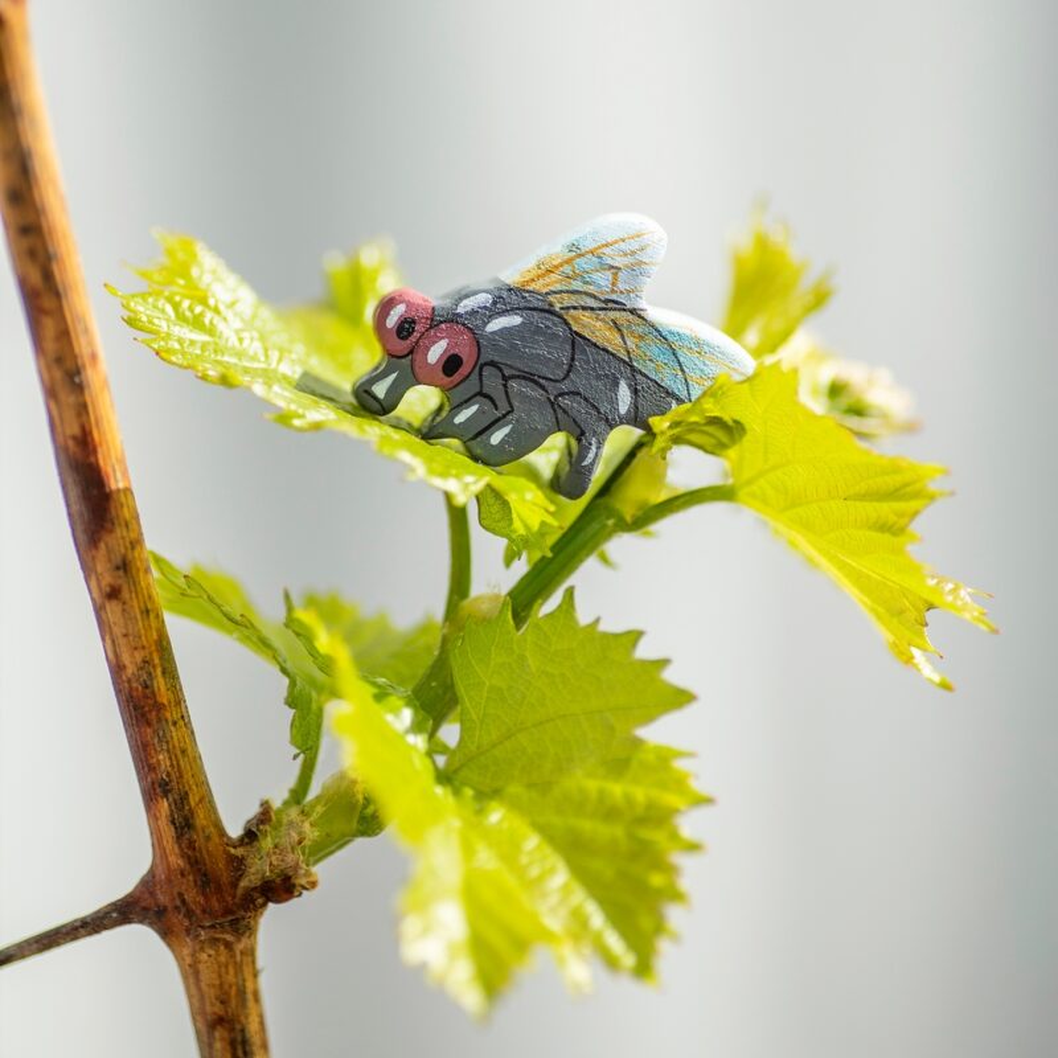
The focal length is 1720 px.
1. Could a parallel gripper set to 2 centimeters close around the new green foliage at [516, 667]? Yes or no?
No.
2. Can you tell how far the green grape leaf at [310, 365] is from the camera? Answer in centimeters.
14.4 centimeters.
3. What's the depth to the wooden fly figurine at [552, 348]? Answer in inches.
5.0 inches.
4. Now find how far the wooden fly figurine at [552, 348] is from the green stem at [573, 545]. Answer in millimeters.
16 millimeters.
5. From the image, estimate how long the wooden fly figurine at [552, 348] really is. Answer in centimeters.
2.8 centimeters.
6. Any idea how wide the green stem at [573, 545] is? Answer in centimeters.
0.3 centimeters.
